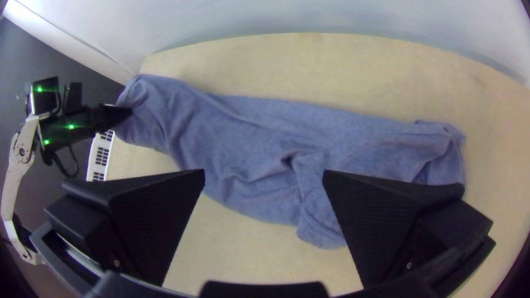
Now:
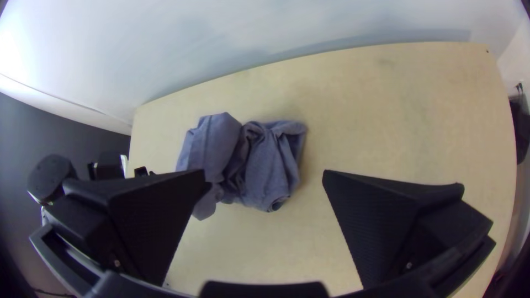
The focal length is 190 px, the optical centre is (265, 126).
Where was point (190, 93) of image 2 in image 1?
[227, 47]
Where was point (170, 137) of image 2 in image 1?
hidden
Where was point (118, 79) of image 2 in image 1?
[136, 13]
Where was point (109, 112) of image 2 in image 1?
[115, 58]
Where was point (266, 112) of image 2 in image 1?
[344, 94]
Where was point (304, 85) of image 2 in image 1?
[399, 75]
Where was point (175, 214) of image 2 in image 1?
on the gripper
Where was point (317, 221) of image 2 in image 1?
hidden
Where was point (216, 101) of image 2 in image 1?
[266, 63]
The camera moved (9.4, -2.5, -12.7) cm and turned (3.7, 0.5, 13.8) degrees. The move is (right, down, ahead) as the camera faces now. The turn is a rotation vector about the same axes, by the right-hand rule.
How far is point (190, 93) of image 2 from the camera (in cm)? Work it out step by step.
Same point in image 1: (227, 47)
Lens distortion: too large to triangulate
Depth ≈ 50.8 cm
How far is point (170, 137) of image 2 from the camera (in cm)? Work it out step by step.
Same point in image 1: hidden, so can't triangulate
Depth ≈ 51.4 cm
